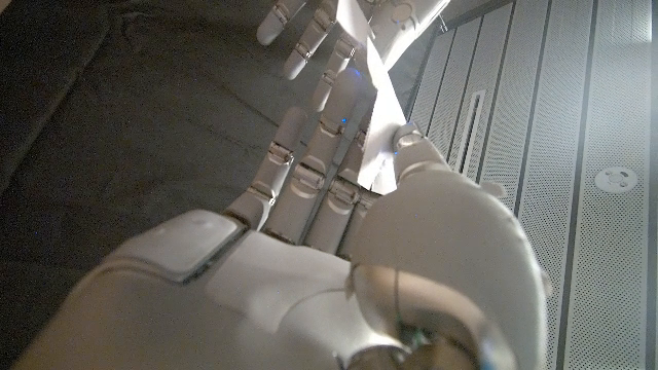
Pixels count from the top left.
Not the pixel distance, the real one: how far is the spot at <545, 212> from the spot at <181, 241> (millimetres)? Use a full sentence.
The distance of the spot at <545, 212> from the spot at <181, 241> is about 1531mm.
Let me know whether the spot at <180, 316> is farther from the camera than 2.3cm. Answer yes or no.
Yes.
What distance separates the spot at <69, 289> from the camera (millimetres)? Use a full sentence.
Measured from the camera, the spot at <69, 289> is 368mm away.
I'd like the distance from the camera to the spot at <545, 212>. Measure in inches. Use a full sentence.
The range from the camera to the spot at <545, 212> is 44.5in.
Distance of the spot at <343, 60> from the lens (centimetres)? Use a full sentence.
From where the picture was taken, the spot at <343, 60> is about 22.6cm away.
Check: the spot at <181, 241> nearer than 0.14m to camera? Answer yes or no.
Yes.
